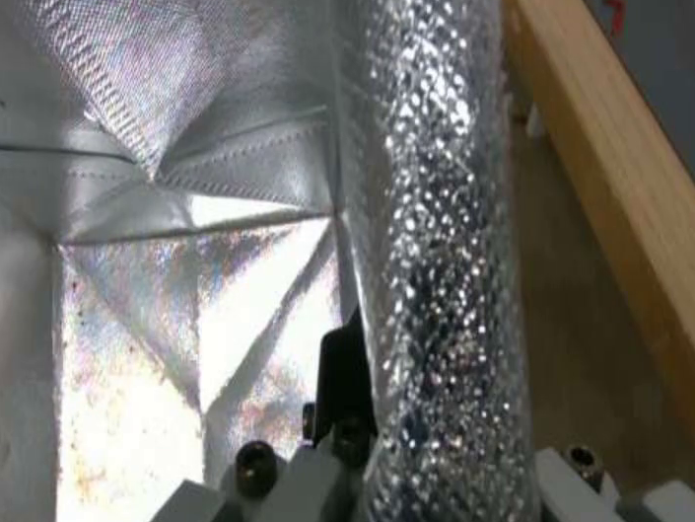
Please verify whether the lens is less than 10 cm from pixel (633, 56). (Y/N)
N
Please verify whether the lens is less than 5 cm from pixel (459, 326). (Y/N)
N
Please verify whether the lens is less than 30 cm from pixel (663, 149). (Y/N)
Y
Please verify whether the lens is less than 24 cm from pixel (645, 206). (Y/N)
Y
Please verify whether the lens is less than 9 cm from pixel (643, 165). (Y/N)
N
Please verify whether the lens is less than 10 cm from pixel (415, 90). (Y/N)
Y
